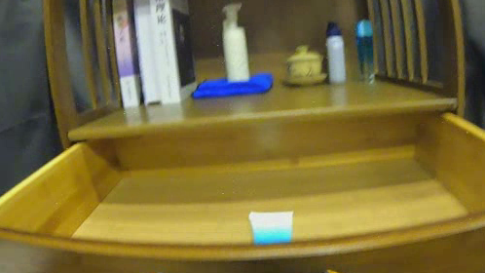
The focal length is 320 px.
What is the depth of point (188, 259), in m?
0.138
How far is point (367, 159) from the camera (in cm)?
47.0
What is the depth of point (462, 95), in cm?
34.1
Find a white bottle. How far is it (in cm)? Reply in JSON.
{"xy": [235, 32], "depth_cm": 56.7}
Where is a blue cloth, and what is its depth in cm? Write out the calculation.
Location: (213, 89)
Edges: (194, 91), (272, 82)
Size in pixels = sqrt((272 - 194)^2 + (91 - 82)^2) = 79 px
Real size ≈ 14.1 cm
Depth = focal length * real size / size in pixels = 320 * 14.1 / 79 = 57.1 cm
